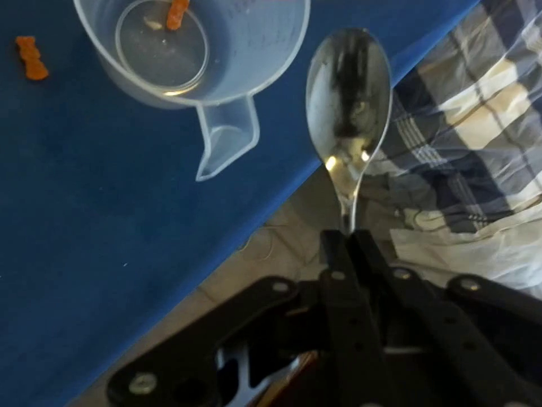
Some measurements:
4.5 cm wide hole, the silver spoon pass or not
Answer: yep
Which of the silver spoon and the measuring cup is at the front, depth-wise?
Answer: the silver spoon
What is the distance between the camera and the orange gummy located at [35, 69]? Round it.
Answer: approx. 29 cm
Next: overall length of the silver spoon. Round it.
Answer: approx. 8 cm
